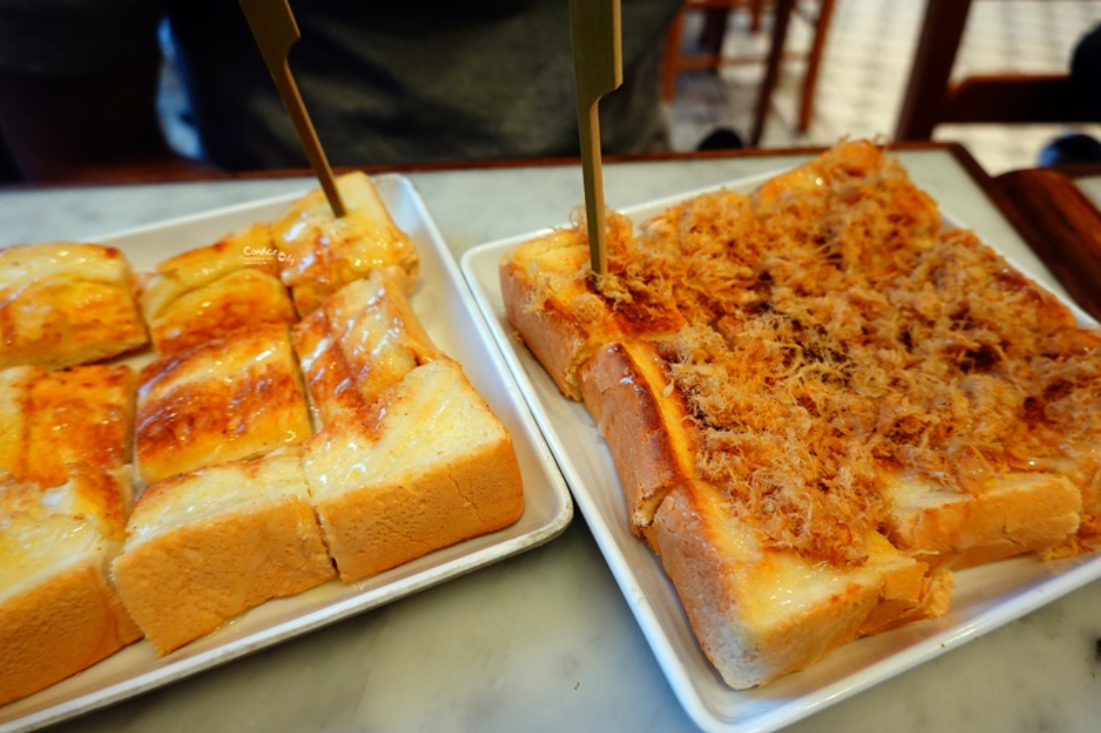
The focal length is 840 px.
Width-wise, the toast at 219,548 comes in at 4.0 cm.
The vector from the toast at 219,548 to the toasted bread slice at 770,575 has a length of 10.0 cm.
